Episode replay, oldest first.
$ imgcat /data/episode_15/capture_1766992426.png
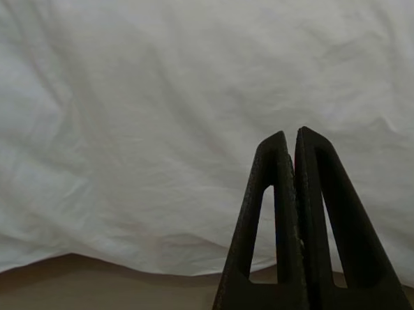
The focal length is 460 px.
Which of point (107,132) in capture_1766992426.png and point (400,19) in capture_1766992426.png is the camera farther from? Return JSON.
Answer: {"result": "point (107,132) in capture_1766992426.png"}
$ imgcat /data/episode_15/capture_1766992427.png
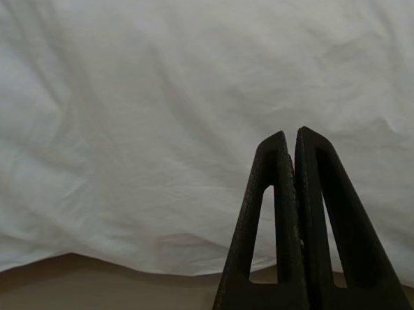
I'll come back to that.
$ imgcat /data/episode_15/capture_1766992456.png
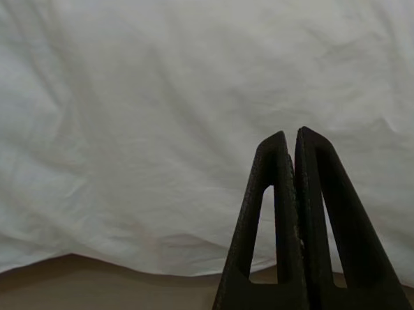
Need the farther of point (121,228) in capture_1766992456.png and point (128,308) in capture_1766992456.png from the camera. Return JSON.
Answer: {"result": "point (128,308) in capture_1766992456.png"}
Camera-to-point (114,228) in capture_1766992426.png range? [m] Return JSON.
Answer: {"result_m": 0.529}
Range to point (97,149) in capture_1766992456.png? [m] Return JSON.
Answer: {"result_m": 0.469}
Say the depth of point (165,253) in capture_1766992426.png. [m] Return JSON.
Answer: {"result_m": 0.521}
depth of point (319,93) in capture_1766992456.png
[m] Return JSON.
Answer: {"result_m": 0.392}
